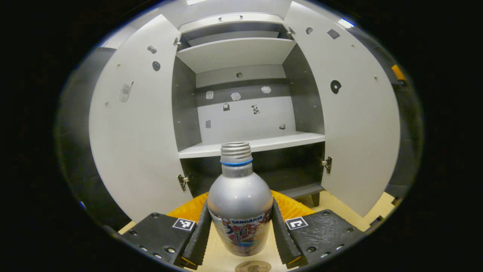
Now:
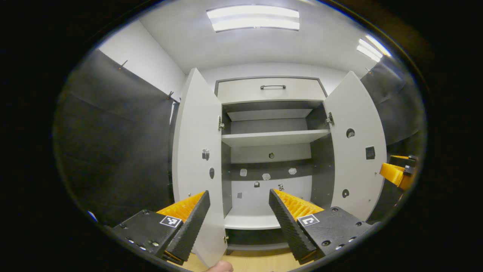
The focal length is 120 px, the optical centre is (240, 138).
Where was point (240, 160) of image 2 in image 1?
[205, 84]
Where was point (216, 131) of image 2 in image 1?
[171, 45]
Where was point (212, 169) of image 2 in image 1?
[156, 63]
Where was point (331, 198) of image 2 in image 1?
[320, 106]
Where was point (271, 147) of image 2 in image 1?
[239, 68]
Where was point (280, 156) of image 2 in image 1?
[250, 76]
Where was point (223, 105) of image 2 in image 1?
[182, 33]
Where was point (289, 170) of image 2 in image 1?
[263, 89]
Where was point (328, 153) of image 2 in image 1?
[299, 60]
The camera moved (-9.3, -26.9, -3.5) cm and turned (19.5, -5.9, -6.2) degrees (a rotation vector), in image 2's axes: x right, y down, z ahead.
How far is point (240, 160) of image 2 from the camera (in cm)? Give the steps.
In image 1: (205, 84)
Lens distortion: too large to triangulate
Depth by eye ≈ 66.9 cm
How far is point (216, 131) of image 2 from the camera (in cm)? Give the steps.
In image 1: (171, 45)
Lens distortion: too large to triangulate
Depth by eye ≈ 41.6 cm
